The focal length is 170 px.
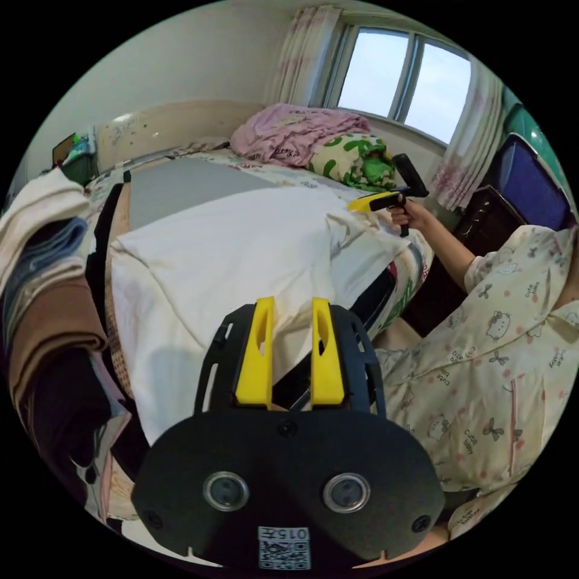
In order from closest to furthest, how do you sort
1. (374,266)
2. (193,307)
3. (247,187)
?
(193,307), (374,266), (247,187)

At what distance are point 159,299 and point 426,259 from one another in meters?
0.917

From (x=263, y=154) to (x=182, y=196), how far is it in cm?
83.3

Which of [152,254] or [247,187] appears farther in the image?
[247,187]

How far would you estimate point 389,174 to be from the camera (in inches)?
43.15

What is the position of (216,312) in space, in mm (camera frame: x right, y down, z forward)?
(-104, 22, 219)

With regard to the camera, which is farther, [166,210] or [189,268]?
[166,210]

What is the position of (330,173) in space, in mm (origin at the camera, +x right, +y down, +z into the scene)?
(247, -788, 905)

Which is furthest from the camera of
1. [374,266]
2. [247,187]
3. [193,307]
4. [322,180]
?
[322,180]

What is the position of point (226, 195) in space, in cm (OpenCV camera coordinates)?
(-20.9, -31.8, 45.8)

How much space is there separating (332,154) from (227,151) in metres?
1.197

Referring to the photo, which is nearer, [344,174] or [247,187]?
[247,187]

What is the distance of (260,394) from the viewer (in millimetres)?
63

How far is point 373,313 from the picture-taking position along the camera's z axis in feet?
0.901

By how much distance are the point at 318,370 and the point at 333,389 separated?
0.011m

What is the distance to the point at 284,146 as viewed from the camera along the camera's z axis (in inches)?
35.62

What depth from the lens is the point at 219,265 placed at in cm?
27.5

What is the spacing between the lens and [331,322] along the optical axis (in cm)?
9.9

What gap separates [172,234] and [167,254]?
7.2 centimetres

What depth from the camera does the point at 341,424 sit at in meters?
0.046

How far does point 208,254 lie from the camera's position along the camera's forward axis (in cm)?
28.5

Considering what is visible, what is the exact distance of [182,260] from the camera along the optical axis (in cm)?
26.5

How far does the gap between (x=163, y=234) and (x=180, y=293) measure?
19.2cm
